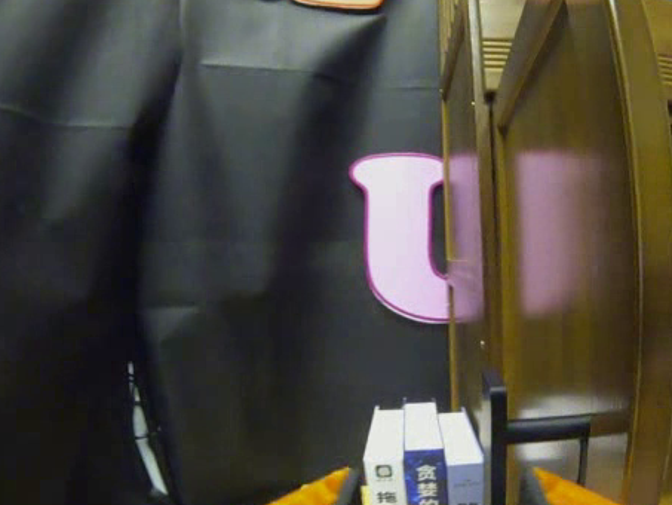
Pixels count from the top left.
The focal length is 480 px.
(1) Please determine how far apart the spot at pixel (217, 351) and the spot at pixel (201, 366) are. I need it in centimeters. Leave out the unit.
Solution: 3.3
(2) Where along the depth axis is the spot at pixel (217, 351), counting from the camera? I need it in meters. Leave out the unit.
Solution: 0.614
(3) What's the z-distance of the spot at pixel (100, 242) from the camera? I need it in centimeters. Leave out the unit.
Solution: 47.6
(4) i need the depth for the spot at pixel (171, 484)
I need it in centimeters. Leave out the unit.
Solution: 55.8
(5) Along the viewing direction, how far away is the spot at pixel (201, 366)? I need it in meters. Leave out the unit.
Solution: 0.595
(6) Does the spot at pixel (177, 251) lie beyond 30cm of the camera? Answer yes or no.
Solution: Yes
